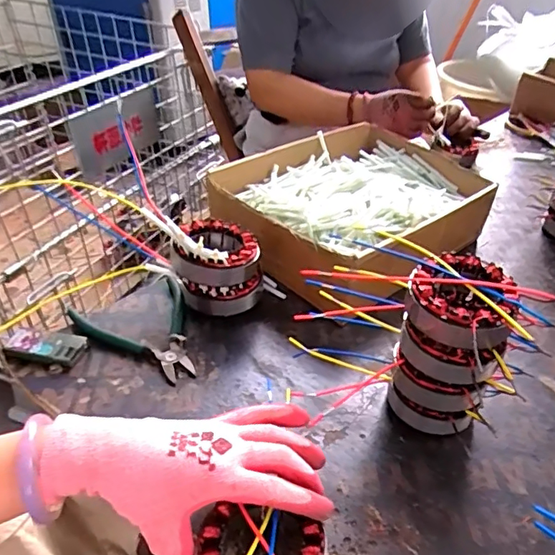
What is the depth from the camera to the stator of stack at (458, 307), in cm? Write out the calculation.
Edge pixels: (409, 281), (513, 281)
True size across the line of sight ≈ 8.2 cm
Apparent size = 513 - 409 = 104 px
Focal length ≈ 500 px
Depth = focal length * true size / apparent size = 500 * 8.2 / 104 = 39.4 cm
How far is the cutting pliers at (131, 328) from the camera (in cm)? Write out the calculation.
Edge pixels: (74, 328), (181, 286)
True size across the line of sight ≈ 11.9 cm
Apparent size = sqrt((181 - 74)^2 + (328 - 286)^2) = 115 px
Depth = focal length * true size / apparent size = 500 * 11.9 / 115 = 51.7 cm
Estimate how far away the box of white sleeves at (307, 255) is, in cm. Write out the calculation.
Edge pixels: (268, 275), (490, 180)
True size across the line of sight ≈ 32.8 cm
Apparent size = sqrt((490 - 268)^2 + (275 - 180)^2) = 241 px
Depth = focal length * true size / apparent size = 500 * 32.8 / 241 = 68.0 cm
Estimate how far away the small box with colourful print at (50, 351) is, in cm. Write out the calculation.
Edge pixels: (4, 343), (83, 353)
True size across the line of sight ≈ 7.7 cm
Apparent size = sqrt((83 - 4)^2 + (353 - 343)^2) = 80 px
Depth = focal length * true size / apparent size = 500 * 7.7 / 80 = 48.1 cm
